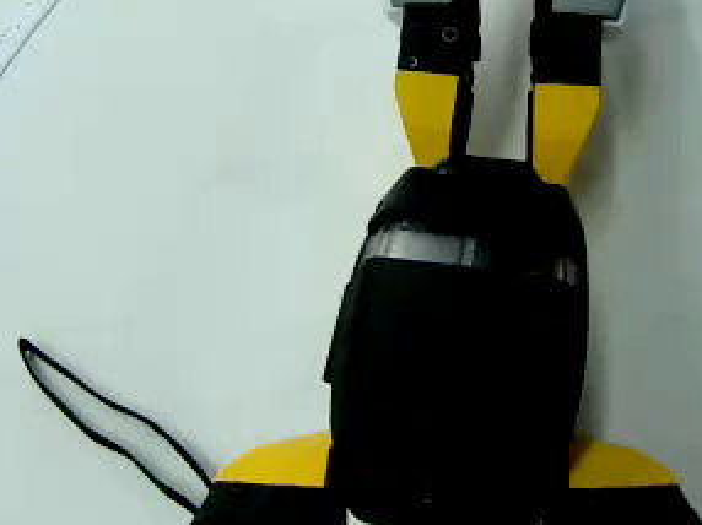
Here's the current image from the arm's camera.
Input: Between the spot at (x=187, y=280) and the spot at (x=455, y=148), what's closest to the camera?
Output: The spot at (x=455, y=148).
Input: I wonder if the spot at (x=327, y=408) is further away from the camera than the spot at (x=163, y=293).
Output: No.
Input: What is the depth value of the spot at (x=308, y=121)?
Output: 21.7 centimeters.
